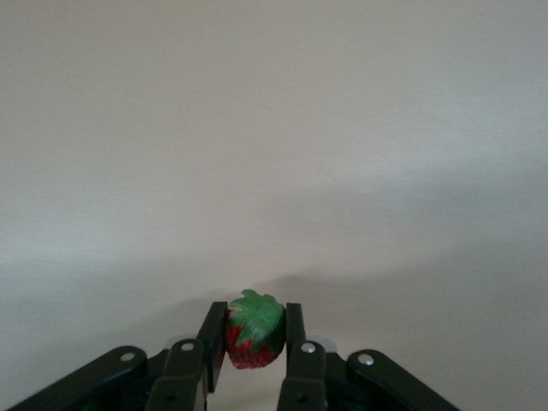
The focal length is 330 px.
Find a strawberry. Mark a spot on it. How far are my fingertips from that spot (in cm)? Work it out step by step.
Where the fingertips would meet: at (255, 334), depth ~ 16.4 cm
Strawberry: at (253, 338), depth ~ 14.0 cm
Forward = object depth - fingertip depth = 14.0 - 16.4 = -2.4 cm
Right of the fingertips ~ 0.1 cm
Down from the fingertips ~ -0.8 cm
Straight-line distance = sqrt(forward**2 + right**2 + down**2) = sqrt((-2.4)**2 + 0.1**2 + (-0.8)**2) = 2.5 cm
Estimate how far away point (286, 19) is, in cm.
21.3
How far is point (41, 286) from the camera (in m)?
0.193
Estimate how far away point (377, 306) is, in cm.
20.6
